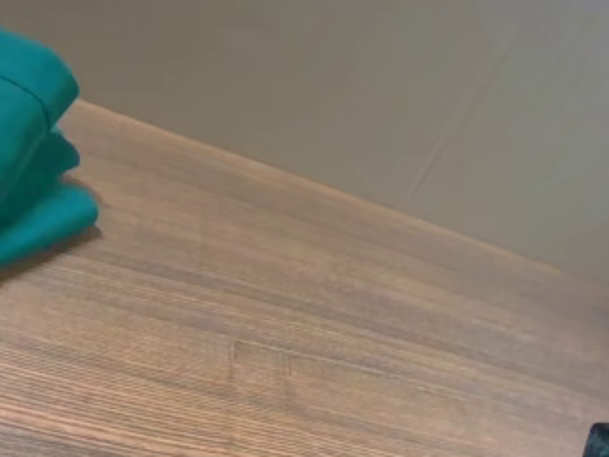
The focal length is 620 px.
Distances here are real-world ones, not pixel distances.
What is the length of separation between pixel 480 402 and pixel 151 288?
9.59 inches

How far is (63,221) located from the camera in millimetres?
381

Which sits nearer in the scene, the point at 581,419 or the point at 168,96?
the point at 581,419

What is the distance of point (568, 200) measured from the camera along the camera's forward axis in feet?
2.264

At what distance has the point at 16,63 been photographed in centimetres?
37.3

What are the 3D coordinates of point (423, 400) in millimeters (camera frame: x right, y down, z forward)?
(79, 115, 414)

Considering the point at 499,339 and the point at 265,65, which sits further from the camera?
the point at 265,65

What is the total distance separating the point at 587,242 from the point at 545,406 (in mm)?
311

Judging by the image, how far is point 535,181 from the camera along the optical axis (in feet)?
2.208

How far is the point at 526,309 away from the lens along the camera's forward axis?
60.6 centimetres

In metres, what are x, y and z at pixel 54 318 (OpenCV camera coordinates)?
(-0.138, 0.050, 0.335)

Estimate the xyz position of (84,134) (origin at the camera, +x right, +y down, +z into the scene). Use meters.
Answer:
(-0.188, -0.081, 0.523)

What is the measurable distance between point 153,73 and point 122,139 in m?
0.076

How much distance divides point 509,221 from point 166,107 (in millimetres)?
392

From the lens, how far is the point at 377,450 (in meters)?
0.357

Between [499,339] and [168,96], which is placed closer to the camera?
[499,339]

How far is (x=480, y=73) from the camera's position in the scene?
0.603 meters

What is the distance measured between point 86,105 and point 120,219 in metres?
0.182

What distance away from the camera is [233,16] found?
1.820ft

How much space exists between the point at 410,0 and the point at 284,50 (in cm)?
12.1

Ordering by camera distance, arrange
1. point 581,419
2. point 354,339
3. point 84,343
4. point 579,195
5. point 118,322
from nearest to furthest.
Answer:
point 84,343, point 118,322, point 354,339, point 581,419, point 579,195

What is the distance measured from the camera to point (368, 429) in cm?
36.8

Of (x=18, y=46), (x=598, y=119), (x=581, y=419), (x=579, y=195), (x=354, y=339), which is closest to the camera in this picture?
(x=18, y=46)
